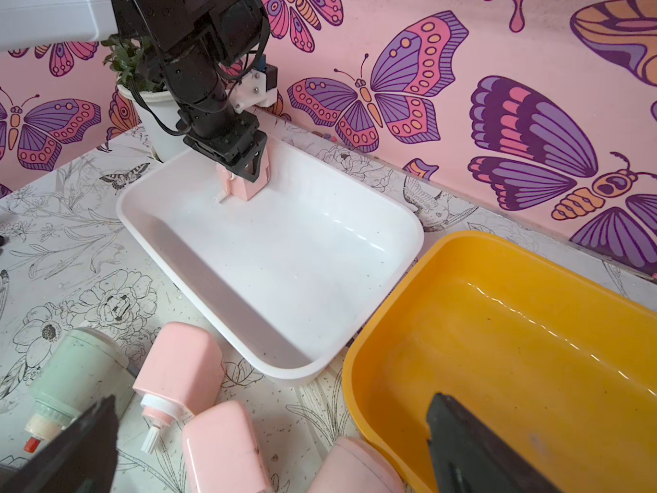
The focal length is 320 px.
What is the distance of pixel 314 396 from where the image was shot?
34.0 centimetres

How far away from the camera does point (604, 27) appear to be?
37.0 centimetres

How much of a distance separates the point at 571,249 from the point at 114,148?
0.77 metres

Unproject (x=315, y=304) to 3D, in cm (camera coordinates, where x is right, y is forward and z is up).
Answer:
(-1.9, 40.3, -6.5)

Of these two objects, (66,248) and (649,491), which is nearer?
(649,491)

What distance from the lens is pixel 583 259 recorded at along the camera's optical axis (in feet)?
1.53

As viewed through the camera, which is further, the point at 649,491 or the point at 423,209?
the point at 423,209

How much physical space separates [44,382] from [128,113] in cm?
64.2

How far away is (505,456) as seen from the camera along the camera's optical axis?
0.08 m

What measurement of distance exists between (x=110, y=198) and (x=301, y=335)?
15.89 inches

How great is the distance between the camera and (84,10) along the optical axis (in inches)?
8.27

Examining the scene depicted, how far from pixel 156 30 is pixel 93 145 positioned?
56.1 cm

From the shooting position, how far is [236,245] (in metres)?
0.45

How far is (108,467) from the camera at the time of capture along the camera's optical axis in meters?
0.08

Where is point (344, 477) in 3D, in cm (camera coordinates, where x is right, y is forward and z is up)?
(0.8, 22.6, -14.3)

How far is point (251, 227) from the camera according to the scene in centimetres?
47.2

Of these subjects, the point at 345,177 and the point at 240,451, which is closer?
the point at 240,451

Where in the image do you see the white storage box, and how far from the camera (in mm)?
[268, 274], 425 mm
